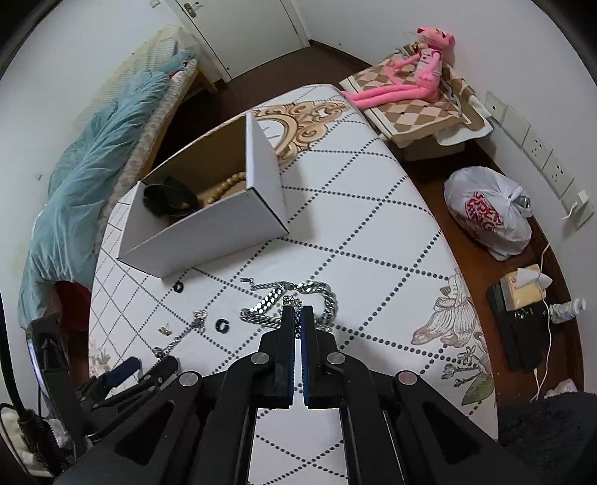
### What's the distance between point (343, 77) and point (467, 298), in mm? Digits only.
1491

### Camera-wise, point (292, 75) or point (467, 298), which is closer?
point (467, 298)

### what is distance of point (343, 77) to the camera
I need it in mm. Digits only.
1096

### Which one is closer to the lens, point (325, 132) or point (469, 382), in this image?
point (469, 382)

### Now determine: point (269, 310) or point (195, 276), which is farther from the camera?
point (195, 276)

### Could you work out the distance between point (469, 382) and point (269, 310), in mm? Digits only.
171

